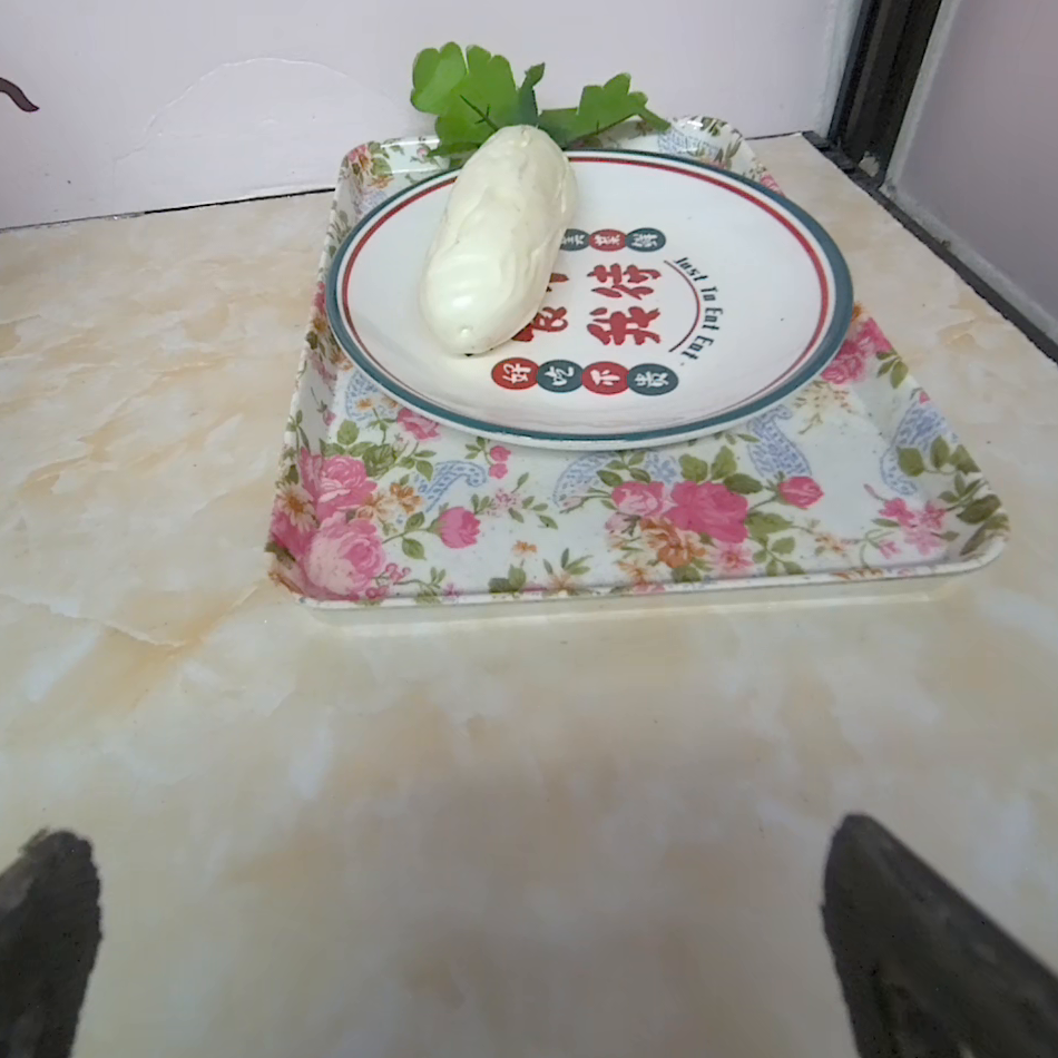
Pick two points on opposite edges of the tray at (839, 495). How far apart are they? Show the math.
Actual size ~ 22.2 cm
Edges: (284, 446), (984, 477)
Size in pixels = sqrt((984 - 284)**2 + (477 - 446)**2) = 701 px
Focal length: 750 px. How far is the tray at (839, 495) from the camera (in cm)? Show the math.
Depth = focal length * actual size / size in pixels = 750 * 22.2 / 701 = 23.8 cm
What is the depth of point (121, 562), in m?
0.25
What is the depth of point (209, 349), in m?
0.33
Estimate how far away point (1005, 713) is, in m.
0.19
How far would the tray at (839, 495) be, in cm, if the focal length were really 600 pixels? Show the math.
Depth = focal length * actual size / size in pixels = 600 * 22.2 / 701 = 19.0 cm
